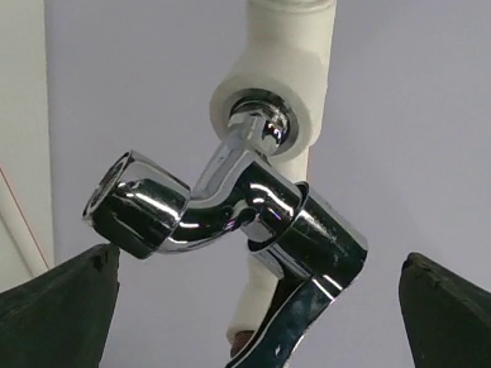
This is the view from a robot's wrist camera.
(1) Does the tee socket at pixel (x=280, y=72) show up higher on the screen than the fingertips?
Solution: yes
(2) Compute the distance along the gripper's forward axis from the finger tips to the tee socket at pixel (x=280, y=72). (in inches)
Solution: 2.2 inches
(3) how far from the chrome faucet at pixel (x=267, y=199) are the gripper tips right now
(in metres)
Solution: 0.015 metres
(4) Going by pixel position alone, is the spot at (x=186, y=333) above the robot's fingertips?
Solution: no
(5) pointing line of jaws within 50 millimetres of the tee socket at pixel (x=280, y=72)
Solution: yes
